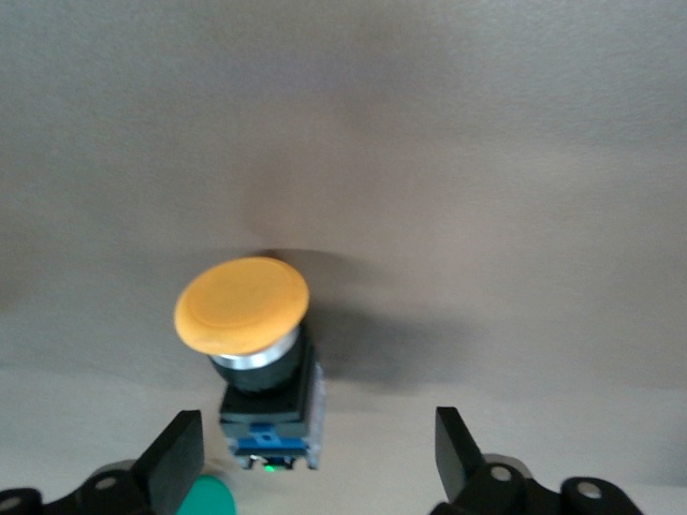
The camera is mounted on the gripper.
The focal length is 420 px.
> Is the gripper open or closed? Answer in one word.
Open
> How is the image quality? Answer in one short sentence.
The image is somewhat blurry, with soft, uneven lighting.
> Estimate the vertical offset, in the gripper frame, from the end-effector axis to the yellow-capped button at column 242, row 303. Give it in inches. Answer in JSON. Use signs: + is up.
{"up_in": 2.1}
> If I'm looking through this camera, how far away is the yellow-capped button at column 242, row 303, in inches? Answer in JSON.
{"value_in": 4.7}
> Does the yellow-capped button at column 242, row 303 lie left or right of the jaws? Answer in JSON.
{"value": "left"}
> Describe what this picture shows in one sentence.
A push button with a wide yellow-orange cap sits on a plain greyish surface, with black gripper fingers at the bottom edge and part of a teal object beside the left one.
